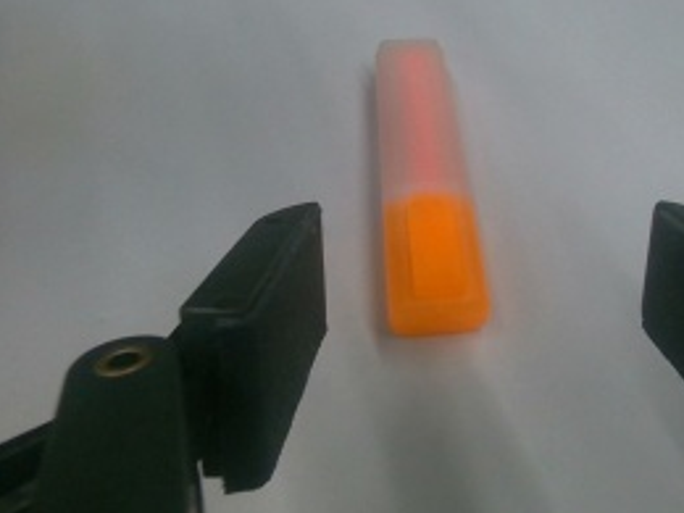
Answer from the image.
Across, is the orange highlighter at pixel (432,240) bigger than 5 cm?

no

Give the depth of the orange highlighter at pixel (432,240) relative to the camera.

15.3 cm

